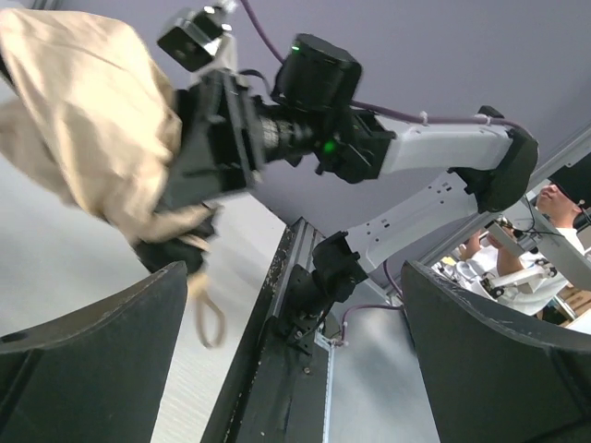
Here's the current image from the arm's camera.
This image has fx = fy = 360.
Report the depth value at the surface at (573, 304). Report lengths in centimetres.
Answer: I'd estimate 381.8 centimeters.
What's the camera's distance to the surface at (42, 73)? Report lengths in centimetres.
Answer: The camera is 18.6 centimeters from the surface at (42, 73).
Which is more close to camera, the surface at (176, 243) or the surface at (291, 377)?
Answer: Looks like the surface at (176, 243).
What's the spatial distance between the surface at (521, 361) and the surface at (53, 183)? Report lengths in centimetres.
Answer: ~24.9 centimeters
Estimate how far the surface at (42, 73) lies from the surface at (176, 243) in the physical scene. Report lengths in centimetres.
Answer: Best guess: 12.5 centimeters.
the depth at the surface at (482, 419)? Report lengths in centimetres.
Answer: It's roughly 8.2 centimeters from the lens.
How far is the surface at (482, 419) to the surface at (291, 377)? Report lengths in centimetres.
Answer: About 45.5 centimeters, straight-line.
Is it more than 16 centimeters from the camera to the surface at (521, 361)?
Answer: no
